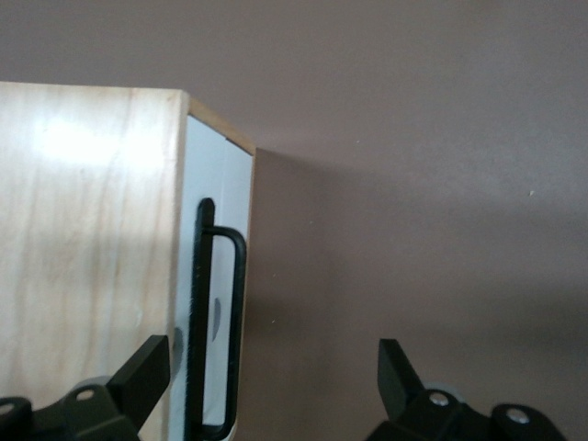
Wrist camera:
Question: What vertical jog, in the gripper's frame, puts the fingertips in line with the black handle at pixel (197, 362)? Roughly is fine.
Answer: down: 4cm

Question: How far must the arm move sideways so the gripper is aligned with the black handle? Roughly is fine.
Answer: left: 6cm

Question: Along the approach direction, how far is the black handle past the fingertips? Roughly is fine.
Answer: approximately 8cm

